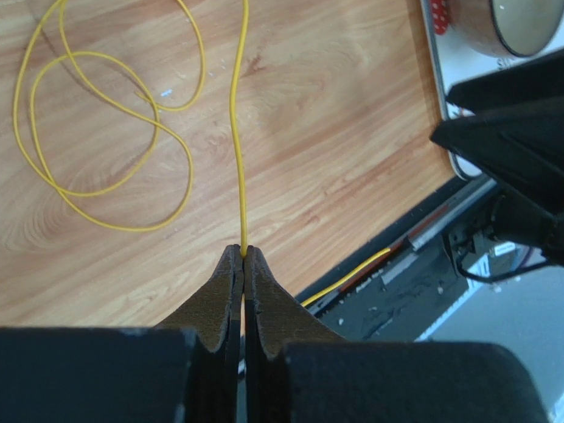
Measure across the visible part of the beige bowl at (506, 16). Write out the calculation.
Physical size ~ 11.1 cm
Edges: (451, 20), (560, 20)
Size in the image = 560 - 451 = 109 px
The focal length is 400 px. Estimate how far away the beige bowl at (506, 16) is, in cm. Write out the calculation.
Depth = focal length * physical size / size in the image = 400 * 11.1 / 109 = 40.7 cm
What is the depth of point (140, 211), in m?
0.286
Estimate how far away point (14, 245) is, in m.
0.250
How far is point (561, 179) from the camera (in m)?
0.204
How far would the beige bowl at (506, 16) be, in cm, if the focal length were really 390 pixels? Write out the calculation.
Depth = focal length * physical size / size in the image = 390 * 11.1 / 109 = 39.7 cm
